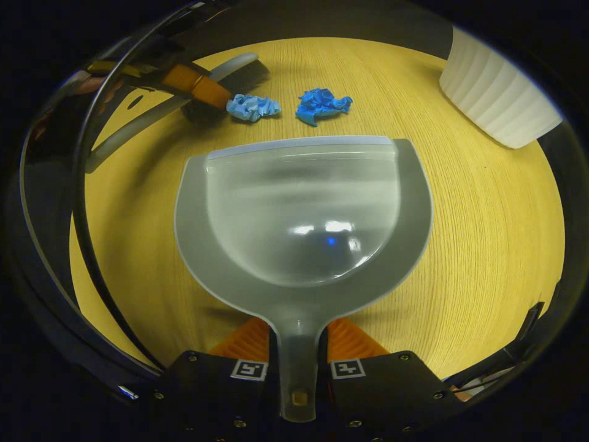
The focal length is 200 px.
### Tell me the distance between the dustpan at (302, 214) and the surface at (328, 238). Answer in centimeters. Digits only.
2.7

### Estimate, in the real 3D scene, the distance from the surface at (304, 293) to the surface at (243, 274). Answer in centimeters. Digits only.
4.8

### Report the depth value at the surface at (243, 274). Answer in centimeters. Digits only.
14.0

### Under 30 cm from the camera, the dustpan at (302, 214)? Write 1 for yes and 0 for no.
1

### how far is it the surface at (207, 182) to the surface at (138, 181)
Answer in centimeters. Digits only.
11.5

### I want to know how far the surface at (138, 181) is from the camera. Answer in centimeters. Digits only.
17.7

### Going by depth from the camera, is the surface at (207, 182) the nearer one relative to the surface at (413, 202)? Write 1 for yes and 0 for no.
0

